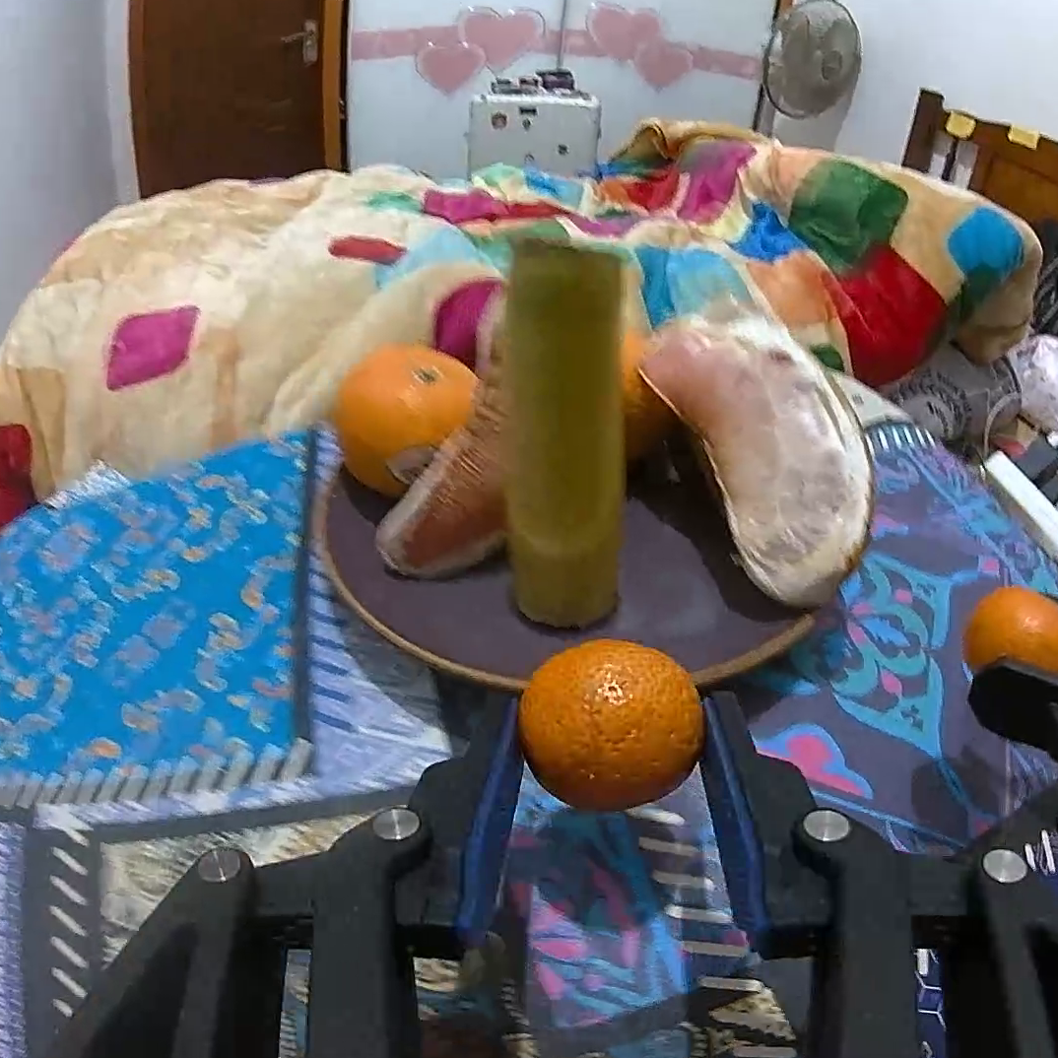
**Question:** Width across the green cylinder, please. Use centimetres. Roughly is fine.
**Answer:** Roughly 3 cm

